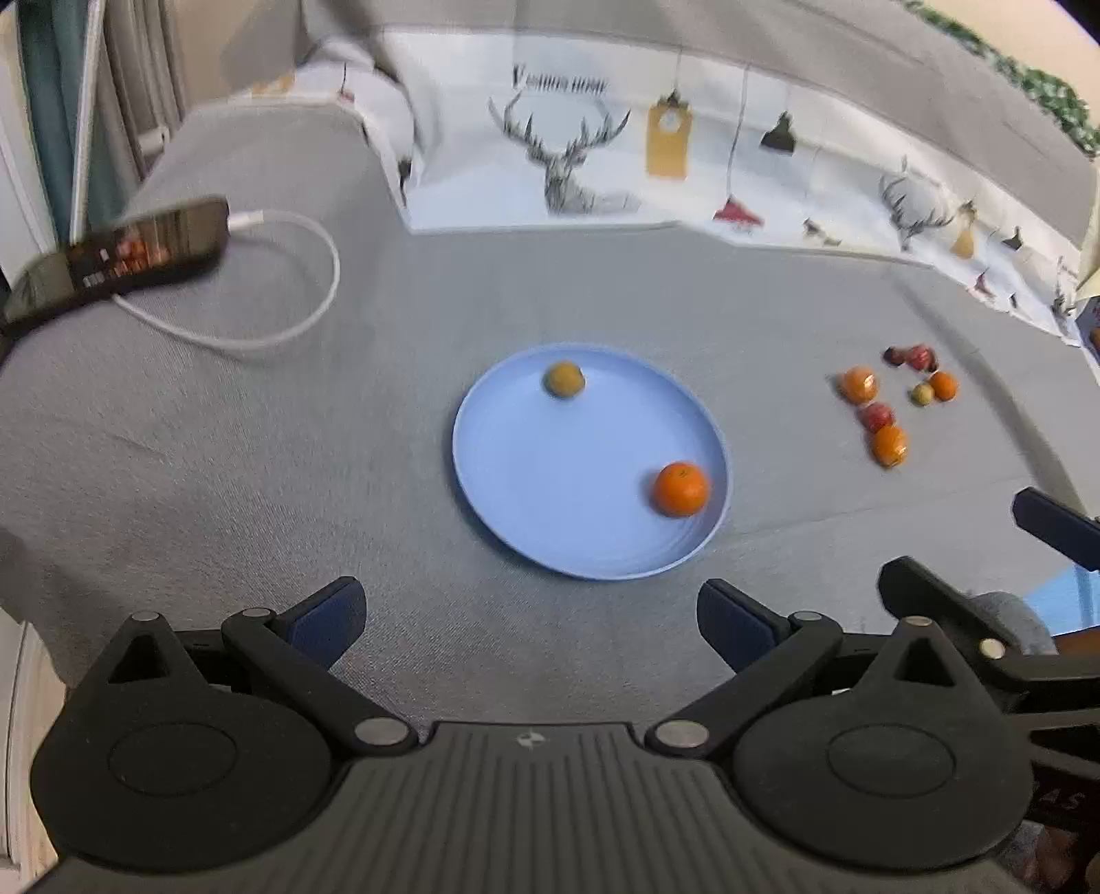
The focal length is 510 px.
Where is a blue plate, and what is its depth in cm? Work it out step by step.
Position in the image: (559, 476)
Endpoints: (464, 399), (718, 526)
Span in the image = √((718 − 464)² + (526 − 399)²) = 284 px
True span ≈ 19.4 cm
Depth = focal length × true span / span in the image = 510 × 19.4 / 284 = 34.8 cm
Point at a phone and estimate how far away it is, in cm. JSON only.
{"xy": [170, 246], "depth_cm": 21.1}
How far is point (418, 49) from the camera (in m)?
0.451
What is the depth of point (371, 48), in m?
0.448
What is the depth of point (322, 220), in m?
0.320
